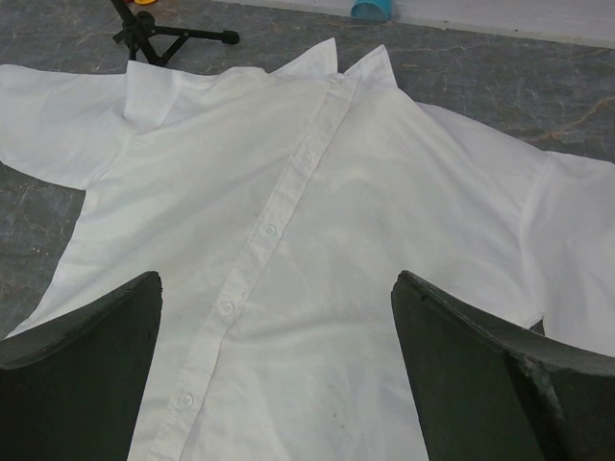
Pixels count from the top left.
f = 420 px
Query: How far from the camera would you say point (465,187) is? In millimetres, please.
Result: 367
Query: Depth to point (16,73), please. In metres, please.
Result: 0.56
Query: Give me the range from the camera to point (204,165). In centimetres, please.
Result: 44
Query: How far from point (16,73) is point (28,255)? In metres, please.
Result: 0.29
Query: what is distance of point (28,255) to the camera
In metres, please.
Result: 0.45
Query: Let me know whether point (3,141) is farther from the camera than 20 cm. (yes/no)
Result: yes
